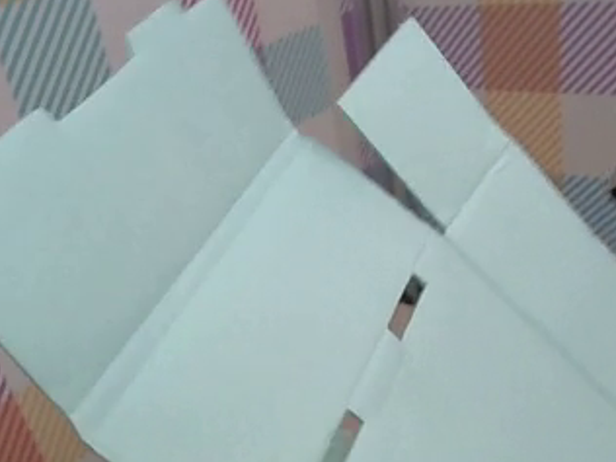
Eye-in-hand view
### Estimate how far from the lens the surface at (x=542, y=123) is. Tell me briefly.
81.6 cm.

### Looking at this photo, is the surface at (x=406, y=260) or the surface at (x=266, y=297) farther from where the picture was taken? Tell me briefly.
The surface at (x=406, y=260), by depth.

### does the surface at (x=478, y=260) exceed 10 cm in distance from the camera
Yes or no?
Yes

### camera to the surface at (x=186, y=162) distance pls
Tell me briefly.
I'd estimate 14.7 cm.

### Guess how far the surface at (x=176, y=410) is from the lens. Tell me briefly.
The depth is 13.2 cm.

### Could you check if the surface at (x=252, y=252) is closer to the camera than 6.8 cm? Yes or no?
No

